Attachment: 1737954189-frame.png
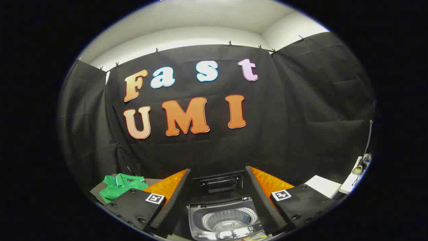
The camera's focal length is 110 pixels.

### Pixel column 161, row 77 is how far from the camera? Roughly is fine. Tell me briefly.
I'd estimate 898mm.

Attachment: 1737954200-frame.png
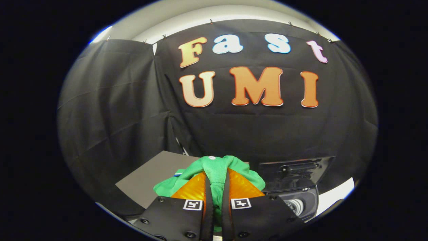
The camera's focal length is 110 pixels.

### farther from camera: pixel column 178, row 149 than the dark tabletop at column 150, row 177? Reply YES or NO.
YES

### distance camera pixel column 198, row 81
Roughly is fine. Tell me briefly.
Roughly 885mm.

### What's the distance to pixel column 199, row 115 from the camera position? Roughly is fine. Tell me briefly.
1002mm.

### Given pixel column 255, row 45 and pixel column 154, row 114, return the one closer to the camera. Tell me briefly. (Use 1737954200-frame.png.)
Pixel column 255, row 45, I think.

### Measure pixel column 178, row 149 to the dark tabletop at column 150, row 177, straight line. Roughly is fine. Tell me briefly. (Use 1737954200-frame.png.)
I'd say 947mm.

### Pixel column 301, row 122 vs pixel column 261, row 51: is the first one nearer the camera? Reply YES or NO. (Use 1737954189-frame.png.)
YES

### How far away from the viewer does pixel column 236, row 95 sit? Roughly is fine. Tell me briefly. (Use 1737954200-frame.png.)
808mm or so.

